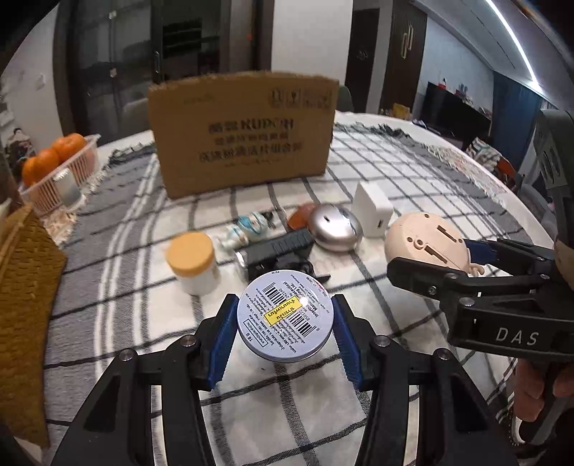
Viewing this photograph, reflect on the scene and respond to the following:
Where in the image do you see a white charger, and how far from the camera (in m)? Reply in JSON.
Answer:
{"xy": [373, 209], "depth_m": 0.210}

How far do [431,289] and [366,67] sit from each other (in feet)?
11.342

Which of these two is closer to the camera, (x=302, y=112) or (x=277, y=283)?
(x=277, y=283)

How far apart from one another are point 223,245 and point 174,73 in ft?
12.159

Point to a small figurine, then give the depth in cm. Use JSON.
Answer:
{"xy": [247, 228], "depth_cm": 20.4}

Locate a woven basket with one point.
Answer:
[25, 286]

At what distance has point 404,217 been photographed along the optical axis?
0.144 m

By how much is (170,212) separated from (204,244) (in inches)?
4.81

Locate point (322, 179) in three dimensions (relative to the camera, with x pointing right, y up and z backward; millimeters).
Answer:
(57, 97, -317)

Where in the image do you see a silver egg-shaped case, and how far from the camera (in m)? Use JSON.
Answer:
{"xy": [335, 228], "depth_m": 0.203}

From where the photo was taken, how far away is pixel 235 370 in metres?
0.134

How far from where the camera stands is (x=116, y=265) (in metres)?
0.187

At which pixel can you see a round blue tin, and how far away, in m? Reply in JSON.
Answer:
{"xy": [285, 315], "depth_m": 0.103}

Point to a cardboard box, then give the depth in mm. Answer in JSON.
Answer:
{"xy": [244, 131], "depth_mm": 230}

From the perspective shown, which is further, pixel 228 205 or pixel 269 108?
pixel 228 205

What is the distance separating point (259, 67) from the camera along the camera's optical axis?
112.9 centimetres

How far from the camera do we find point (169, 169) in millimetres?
229

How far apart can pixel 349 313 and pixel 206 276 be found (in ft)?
0.376

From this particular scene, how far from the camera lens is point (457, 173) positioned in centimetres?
42.6

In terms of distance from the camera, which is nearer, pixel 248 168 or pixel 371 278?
pixel 371 278

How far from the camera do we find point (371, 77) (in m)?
2.194

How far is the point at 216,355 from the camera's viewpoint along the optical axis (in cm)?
7.1

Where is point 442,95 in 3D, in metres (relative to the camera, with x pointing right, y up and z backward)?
(2.373, 2.226, -2.100)
